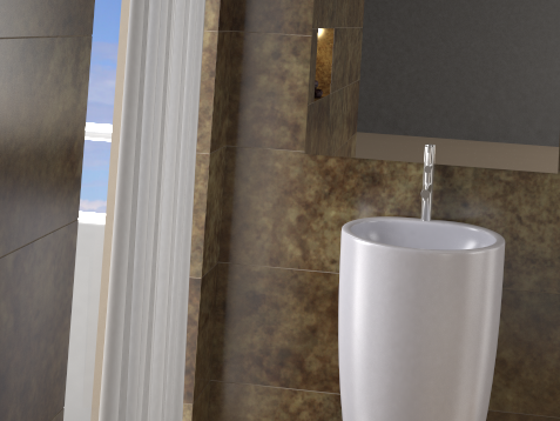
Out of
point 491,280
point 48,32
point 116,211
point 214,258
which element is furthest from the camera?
point 214,258

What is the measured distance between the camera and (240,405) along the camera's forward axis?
3368 mm

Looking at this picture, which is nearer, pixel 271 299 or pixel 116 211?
pixel 116 211

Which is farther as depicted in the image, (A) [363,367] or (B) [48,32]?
(A) [363,367]

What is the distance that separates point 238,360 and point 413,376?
0.72 meters

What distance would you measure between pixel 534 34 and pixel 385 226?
2.38 feet

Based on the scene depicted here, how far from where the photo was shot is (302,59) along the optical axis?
3.15 meters

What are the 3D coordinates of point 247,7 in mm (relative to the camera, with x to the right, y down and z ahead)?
(-107, -623, 3150)

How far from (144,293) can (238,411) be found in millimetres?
1079

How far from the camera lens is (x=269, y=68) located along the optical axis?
3171 millimetres

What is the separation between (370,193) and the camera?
10.4 ft

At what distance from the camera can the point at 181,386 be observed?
2771 mm

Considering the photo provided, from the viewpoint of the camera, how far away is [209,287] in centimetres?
322

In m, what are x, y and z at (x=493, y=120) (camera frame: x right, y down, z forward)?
(0.64, -0.26, 3.06)

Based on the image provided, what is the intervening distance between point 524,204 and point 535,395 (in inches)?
21.9

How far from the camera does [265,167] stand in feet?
10.6

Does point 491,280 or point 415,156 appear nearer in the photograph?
point 491,280

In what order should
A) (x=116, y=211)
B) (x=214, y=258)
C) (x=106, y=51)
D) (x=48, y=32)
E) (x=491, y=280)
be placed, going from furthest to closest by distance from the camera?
(x=214, y=258) > (x=106, y=51) > (x=491, y=280) > (x=116, y=211) > (x=48, y=32)

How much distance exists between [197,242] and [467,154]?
0.84 m

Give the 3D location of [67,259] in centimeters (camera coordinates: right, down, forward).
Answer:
(-40, 8, 205)

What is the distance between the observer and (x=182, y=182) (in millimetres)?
2627

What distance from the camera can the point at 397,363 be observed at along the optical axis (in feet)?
9.20

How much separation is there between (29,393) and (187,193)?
2.70 ft
